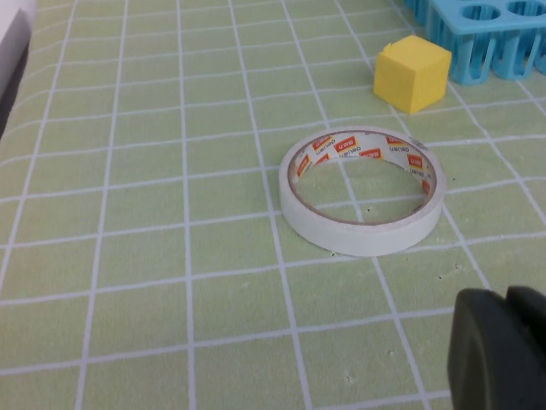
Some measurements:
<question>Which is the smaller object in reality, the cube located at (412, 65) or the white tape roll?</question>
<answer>The cube</answer>
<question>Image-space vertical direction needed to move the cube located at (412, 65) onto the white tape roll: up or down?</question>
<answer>Down</answer>
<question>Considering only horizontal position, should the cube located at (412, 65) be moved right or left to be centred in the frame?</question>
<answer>Left</answer>
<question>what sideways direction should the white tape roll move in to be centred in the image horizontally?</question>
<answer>Left</answer>
